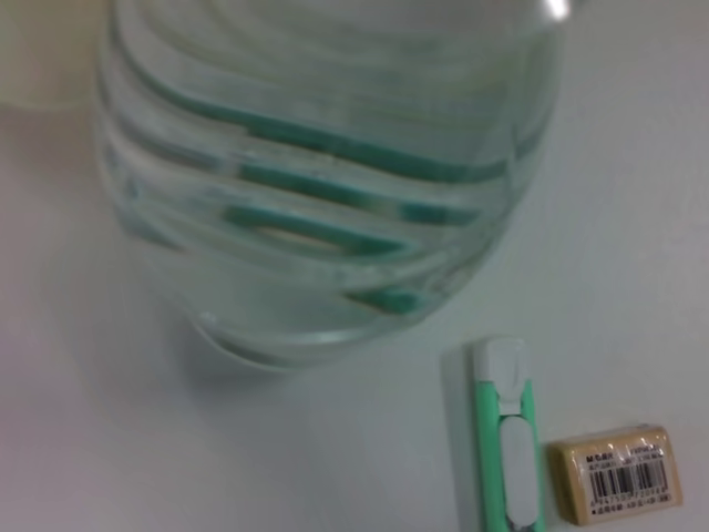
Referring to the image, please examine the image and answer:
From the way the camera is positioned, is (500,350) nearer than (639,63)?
Yes

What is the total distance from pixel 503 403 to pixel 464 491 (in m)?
0.023

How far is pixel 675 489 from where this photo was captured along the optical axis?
0.510ft

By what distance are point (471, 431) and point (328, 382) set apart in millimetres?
37

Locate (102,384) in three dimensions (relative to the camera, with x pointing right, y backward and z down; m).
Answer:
(-0.057, -0.160, 0.027)

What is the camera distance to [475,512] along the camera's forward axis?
164mm

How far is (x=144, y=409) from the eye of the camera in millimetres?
160

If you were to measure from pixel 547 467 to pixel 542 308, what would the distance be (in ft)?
0.136

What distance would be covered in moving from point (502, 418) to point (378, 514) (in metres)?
0.038

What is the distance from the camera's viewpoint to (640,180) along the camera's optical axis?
0.201m

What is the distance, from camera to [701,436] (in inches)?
7.05

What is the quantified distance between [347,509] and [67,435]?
67 millimetres

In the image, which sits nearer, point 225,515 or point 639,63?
point 225,515

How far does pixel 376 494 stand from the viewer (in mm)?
162

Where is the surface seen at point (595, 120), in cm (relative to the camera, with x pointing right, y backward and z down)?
(7.4, -20.3, -4.4)

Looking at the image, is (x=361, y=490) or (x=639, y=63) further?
(x=639, y=63)

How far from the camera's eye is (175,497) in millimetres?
156

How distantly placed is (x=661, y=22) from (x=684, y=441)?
130 mm

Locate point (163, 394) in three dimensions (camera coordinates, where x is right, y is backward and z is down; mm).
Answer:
(-44, -161, 30)

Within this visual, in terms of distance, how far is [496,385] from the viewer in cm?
16.6

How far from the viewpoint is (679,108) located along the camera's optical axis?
0.692ft
